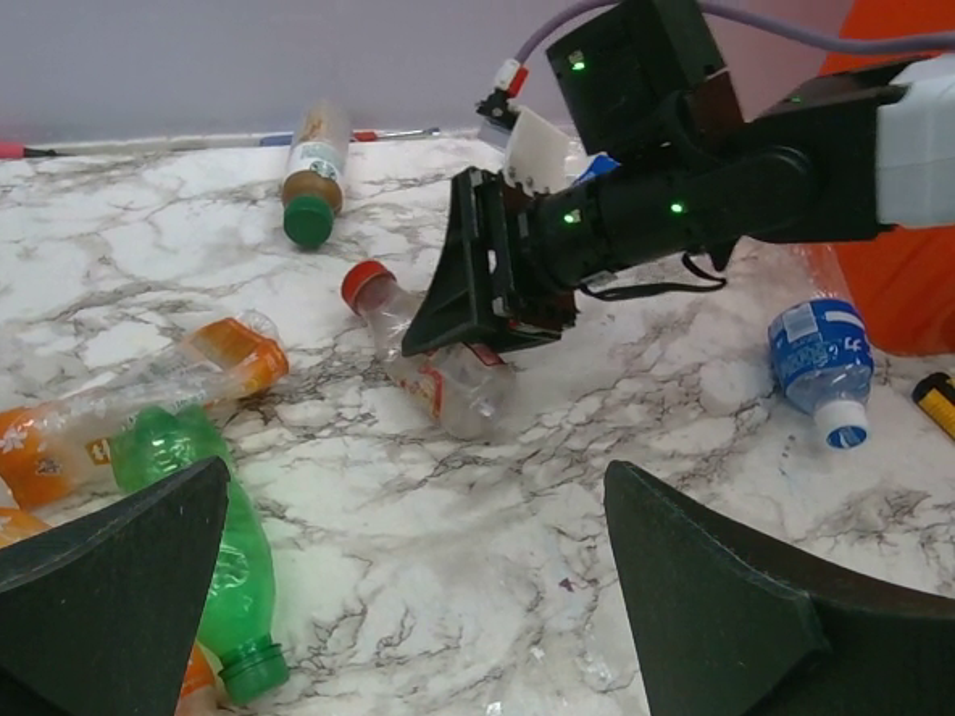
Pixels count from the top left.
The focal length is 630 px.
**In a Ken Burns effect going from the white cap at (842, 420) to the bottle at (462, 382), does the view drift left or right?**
Left

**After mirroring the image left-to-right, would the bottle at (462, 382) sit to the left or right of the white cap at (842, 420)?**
Right

